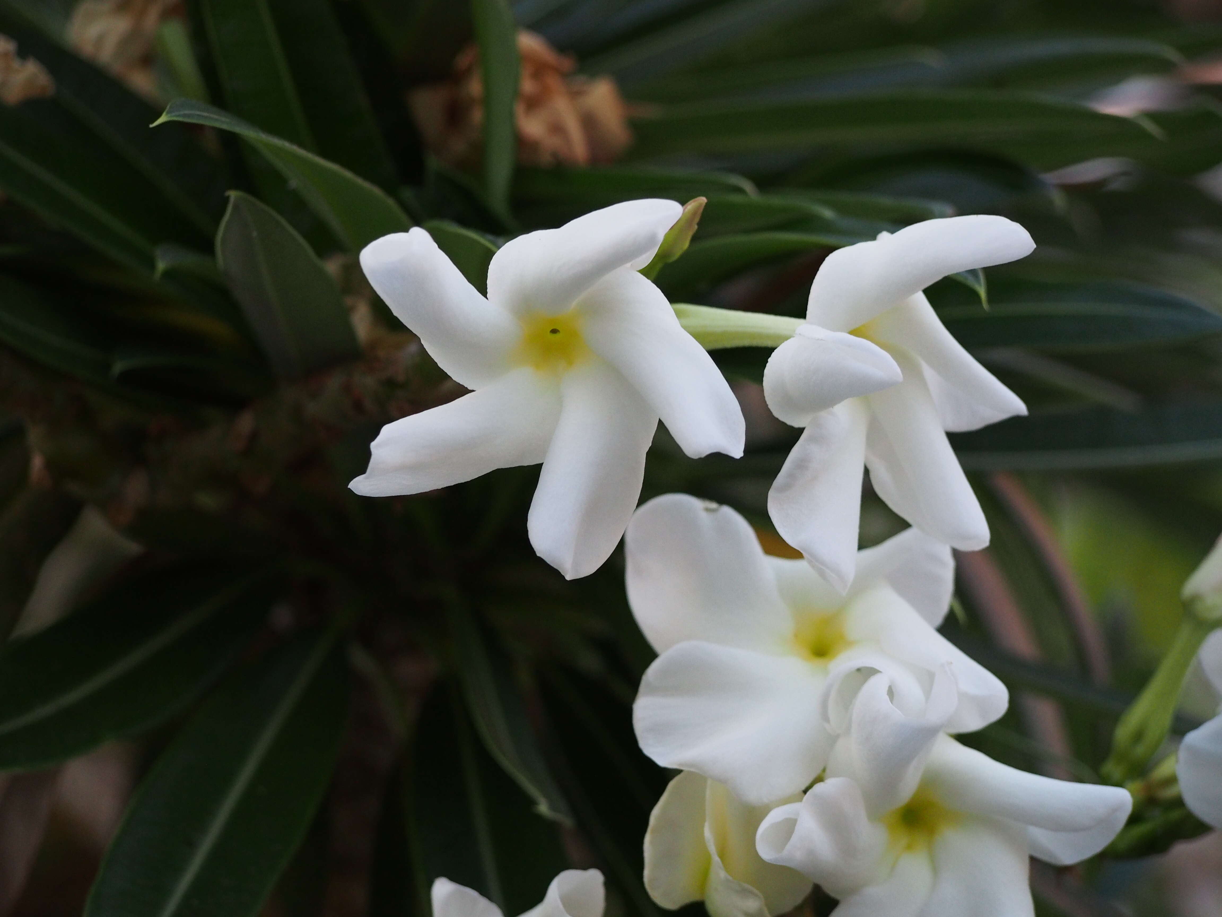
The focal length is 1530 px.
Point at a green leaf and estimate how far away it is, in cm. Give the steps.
Location: (310, 180)
Endpoints: (179, 99), (403, 231)
Span in the image = sqrt((403 - 179)**2 + (231 - 99)**2) = 260 px
Actual span ~ 7.5 cm
Distance = focal length * actual span / span in the image = 1530 * 7.5 / 260 = 44.1 cm
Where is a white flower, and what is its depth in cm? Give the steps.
Location: (553, 373)
Endpoints: (362, 267), (740, 454)
Span in the image = sqrt((740 - 362)**2 + (454 - 267)**2) = 422 px
Actual span ~ 9.1 cm
Distance = focal length * actual span / span in the image = 1530 * 9.1 / 422 = 33.0 cm
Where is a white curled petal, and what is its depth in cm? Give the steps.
Location: (590, 470)
Endpoints: (566, 577), (612, 369)
Span in the image = sqrt((612 - 566)**2 + (577 - 369)**2) = 213 px
Actual span ~ 4.6 cm
Distance = focal length * actual span / span in the image = 1530 * 4.6 / 213 = 33.0 cm
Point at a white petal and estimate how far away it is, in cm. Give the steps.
Location: (907, 267)
Endpoints: (807, 306), (1022, 228)
Span in the image = sqrt((1022 - 807)**2 + (306 - 228)**2) = 229 px
Actual span ~ 5.2 cm
Distance = focal length * actual span / span in the image = 1530 * 5.2 / 229 = 34.7 cm
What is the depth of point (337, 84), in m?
0.519
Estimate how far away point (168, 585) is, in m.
0.601
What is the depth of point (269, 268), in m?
0.461
